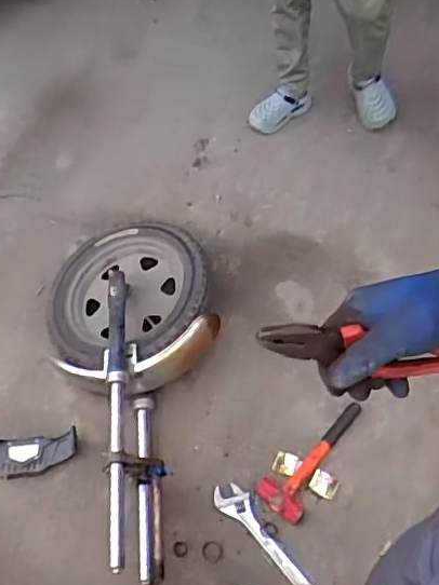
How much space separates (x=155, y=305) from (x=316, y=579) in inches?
26.07

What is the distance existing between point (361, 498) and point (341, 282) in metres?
0.552

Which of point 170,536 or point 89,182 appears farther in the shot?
point 89,182

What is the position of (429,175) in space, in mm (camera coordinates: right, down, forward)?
(556, -311, 1606)

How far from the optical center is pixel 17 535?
123.7 centimetres

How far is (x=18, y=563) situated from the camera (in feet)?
3.958

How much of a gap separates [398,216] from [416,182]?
103 mm

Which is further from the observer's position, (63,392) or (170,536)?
(63,392)

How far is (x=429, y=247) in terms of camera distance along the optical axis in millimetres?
1579

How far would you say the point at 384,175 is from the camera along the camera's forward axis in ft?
5.255

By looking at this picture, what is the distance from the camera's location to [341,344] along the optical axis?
47.0 centimetres

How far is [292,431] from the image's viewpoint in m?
1.342

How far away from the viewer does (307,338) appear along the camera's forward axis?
466 millimetres

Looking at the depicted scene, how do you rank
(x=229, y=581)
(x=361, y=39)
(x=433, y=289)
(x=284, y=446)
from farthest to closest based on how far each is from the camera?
1. (x=361, y=39)
2. (x=284, y=446)
3. (x=229, y=581)
4. (x=433, y=289)

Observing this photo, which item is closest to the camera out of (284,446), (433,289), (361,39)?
(433,289)

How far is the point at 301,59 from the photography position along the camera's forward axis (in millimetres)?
1578

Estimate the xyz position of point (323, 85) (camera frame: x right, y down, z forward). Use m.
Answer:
(0.287, -0.570, 1.662)

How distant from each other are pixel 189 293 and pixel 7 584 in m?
0.687

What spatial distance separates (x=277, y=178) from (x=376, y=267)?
1.165 feet

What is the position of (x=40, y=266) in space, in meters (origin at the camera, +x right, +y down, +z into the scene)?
(-0.478, -0.071, 1.623)

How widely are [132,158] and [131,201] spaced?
172 mm

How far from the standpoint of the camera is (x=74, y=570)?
1212 millimetres

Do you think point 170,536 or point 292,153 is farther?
point 292,153
